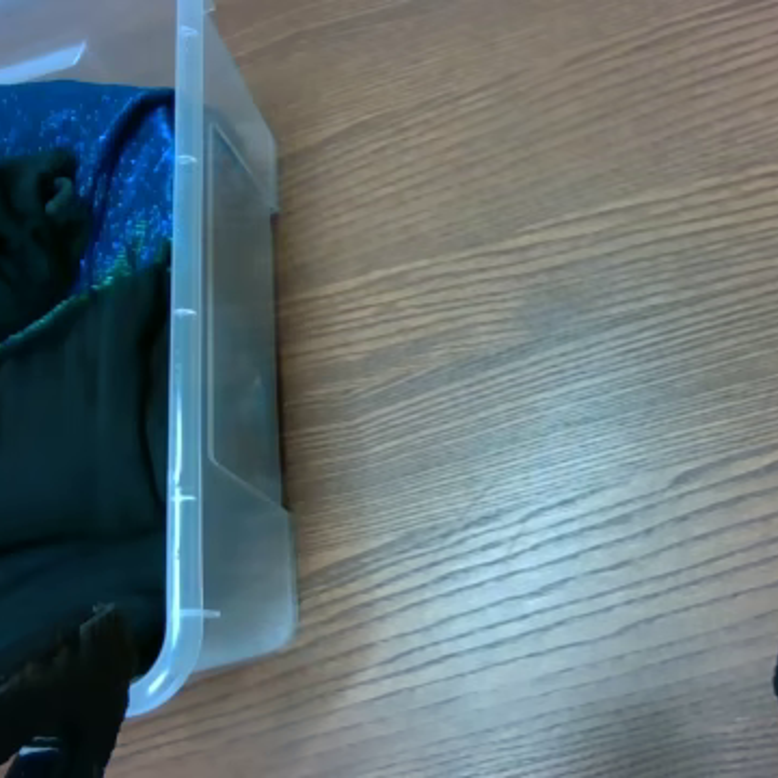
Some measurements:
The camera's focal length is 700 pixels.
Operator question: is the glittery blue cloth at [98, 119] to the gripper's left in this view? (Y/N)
Y.
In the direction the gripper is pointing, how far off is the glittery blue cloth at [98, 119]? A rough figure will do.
32 cm.
